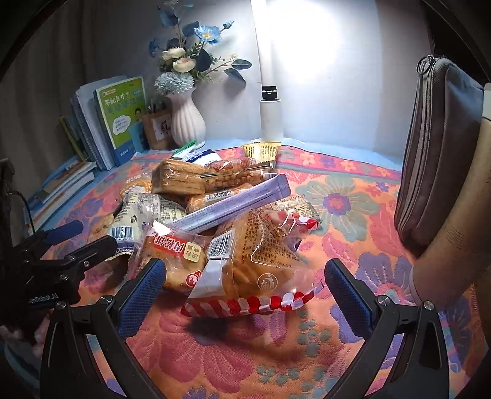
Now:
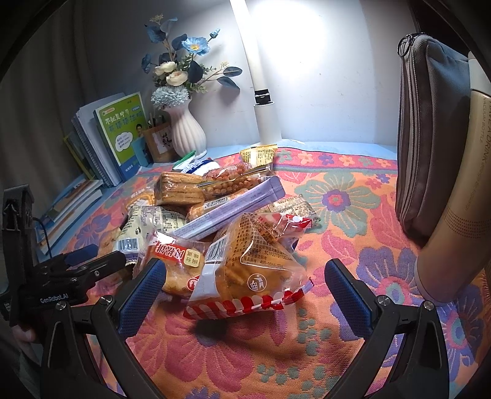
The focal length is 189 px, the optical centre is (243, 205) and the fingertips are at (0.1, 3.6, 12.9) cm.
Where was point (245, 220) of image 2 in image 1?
[253, 216]
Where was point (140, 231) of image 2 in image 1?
[136, 220]
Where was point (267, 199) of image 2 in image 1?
[273, 196]
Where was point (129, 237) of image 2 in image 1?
[124, 225]
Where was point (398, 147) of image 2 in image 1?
[404, 159]
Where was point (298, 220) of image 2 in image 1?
[304, 221]
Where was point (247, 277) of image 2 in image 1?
[255, 276]
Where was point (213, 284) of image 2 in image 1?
[219, 282]
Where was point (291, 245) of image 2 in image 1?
[294, 245]
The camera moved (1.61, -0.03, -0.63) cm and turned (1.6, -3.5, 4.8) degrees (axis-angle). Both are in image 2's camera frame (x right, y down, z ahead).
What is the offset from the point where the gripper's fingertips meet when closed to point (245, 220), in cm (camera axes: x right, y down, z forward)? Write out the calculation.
Match in image 1: (253, 216)
Lens distortion: small
Without the rotation = (253, 216) rotated by (-1.6, 3.5, -4.8) degrees = (266, 220)
Disparity in x = 266 - 245 = 21 px
Pixels from centre = 266 - 243 = 23 px
Depth = (focal length × move right - pixels from centre × move ahead) / disparity = (189 × 1.61 - 23 × (-0.63)) / 21 = (304.29 - (-14.49)) / 21 = 318.78 / 21 = 15.2 cm
Right of the camera = (x - centre x) × depth / focal length = (245 - 243) × 15.2 / 189 = 0.2 cm
Down from the camera = (y - centre y) × depth / focal length = (220 - 205) × 15.2 / 189 = 1.2 cm
Offset = (right, down, depth) - fingertips = (0.2, 1.2, 15.2) - (0.1, 3.6, 12.9) = (0.1, -2.4, 2.3) cm
Is that point where the fingertips would close? no
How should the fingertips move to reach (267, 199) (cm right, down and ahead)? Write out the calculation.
Match in image 1: (273, 196)
Lens distortion: small
Without the rotation = (273, 196) rotated by (-1.6, 3.5, -4.8) degrees = (284, 198)
Disparity in x = 284 - 267 = 17 px
Pixels from centre = 284 - 243 = 41 px
Depth = (focal length × move right - pixels from centre × move ahead) / disparity = (189 × 1.61 - 41 × (-0.63)) / 17 = (304.29 - (-25.83)) / 17 = 330.12 / 17 = 19.4 cm
Right of the camera = (x - centre x) × depth / focal length = (267 - 243) × 19.4 / 189 = 2.5 cm
Down from the camera = (y - centre y) × depth / focal length = (199 - 205) × 19.4 / 189 = -0.6 cm
Offset = (right, down, depth) - fingertips = (2.5, -0.6, 19.4) - (0.1, 3.6, 12.9) = (2.4, -4.2, 6.5) cm
Is that point where the fingertips would close? no
